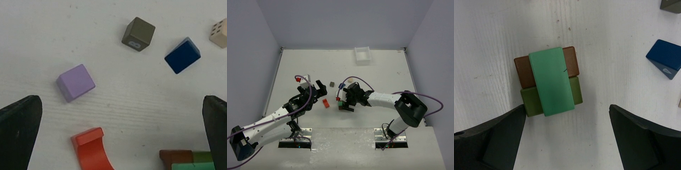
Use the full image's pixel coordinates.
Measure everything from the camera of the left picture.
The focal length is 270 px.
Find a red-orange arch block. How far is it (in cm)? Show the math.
Position in the image: (94, 158)
Edge pixels: (79, 165), (106, 155)
Size in pixels = √((106 - 79)² + (165 - 155)²) = 29 px
Physical size ≈ 3.1 cm
Depth = focal length × physical size / size in pixels = 270 × 3.1 / 29 = 28.9 cm
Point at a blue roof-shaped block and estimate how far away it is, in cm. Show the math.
Position in the image: (182, 55)
Edge pixels: (169, 65), (195, 46)
Size in pixels = √((195 - 169)² + (65 - 46)²) = 32 px
Physical size ≈ 4.4 cm
Depth = focal length × physical size / size in pixels = 270 × 4.4 / 32 = 37.1 cm
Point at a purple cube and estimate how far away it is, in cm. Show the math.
Position in the image: (76, 82)
Edge pixels: (61, 90), (89, 74)
Size in pixels = √((89 - 61)² + (90 - 74)²) = 32 px
Physical size ≈ 3.6 cm
Depth = focal length × physical size / size in pixels = 270 × 3.6 / 32 = 30.4 cm
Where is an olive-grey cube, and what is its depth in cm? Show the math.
Position in the image: (138, 32)
Edge pixels: (131, 48), (145, 21)
Size in pixels = √((145 - 131)² + (48 - 21)²) = 30 px
Physical size ≈ 3.8 cm
Depth = focal length × physical size / size in pixels = 270 × 3.8 / 30 = 34.2 cm
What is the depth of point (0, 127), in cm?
11.4
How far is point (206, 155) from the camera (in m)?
0.329
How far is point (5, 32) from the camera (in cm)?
29.8
